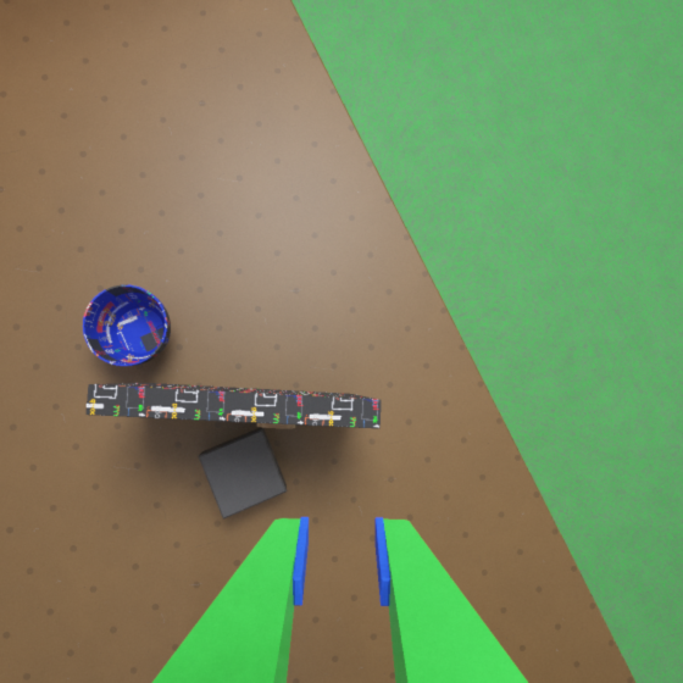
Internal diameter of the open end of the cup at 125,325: 0.067 metres
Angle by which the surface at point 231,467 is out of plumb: 90°
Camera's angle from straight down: 7°
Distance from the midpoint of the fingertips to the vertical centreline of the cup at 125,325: 0.168 metres
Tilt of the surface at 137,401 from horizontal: 0°
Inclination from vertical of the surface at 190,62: 90°
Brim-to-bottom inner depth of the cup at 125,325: 0.055 metres
